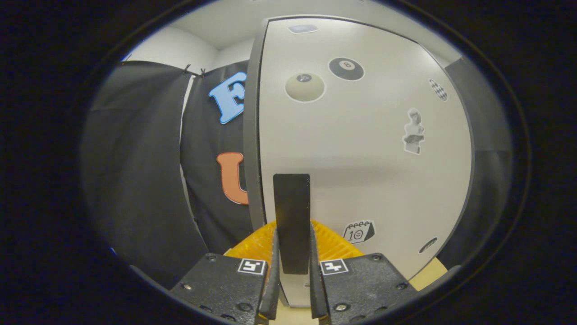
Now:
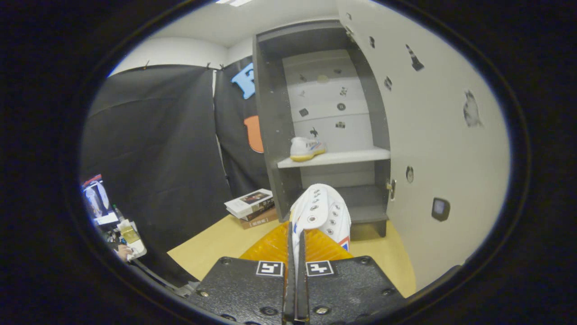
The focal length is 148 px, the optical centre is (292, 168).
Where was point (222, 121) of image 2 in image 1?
[189, 152]
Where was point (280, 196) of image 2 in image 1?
hidden
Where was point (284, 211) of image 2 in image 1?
hidden
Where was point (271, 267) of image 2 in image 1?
on the gripper
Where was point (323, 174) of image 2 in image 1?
hidden
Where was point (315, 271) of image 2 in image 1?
on the gripper
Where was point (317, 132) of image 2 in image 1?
hidden
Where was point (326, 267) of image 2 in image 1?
on the gripper
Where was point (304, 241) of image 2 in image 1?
on the gripper
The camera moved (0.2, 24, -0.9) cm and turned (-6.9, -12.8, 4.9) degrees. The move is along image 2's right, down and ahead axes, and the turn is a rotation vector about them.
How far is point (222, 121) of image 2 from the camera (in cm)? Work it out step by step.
Match in image 1: (189, 152)
Lens distortion: too large to triangulate
Estimated depth ≈ 104.3 cm
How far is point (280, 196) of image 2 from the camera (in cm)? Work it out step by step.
Match in image 1: hidden, so can't triangulate
Estimated depth ≈ 45.2 cm
